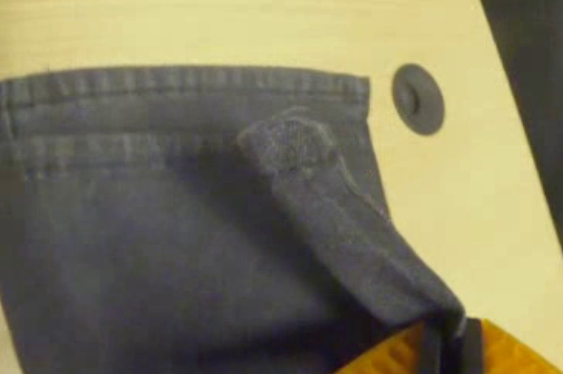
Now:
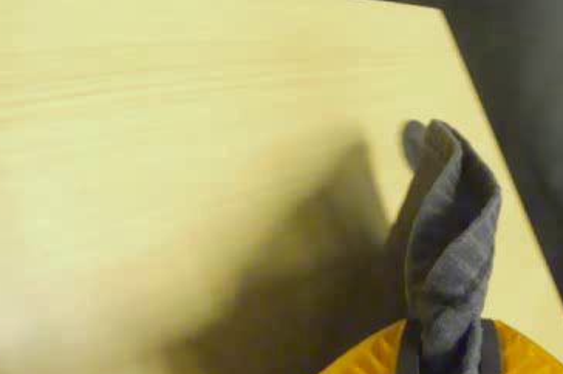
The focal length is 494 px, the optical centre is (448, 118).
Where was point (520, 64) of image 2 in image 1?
[557, 29]
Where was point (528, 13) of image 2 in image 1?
out of view
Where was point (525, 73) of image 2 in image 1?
[561, 39]
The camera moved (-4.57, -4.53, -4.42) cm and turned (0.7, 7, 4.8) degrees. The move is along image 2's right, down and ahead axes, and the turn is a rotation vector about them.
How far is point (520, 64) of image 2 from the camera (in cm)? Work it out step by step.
In image 1: (557, 29)
Lens distortion: too large to triangulate
Depth ≈ 66.9 cm
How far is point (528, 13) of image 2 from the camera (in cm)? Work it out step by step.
In image 1: out of view, so can't triangulate
Depth ≈ 66.0 cm
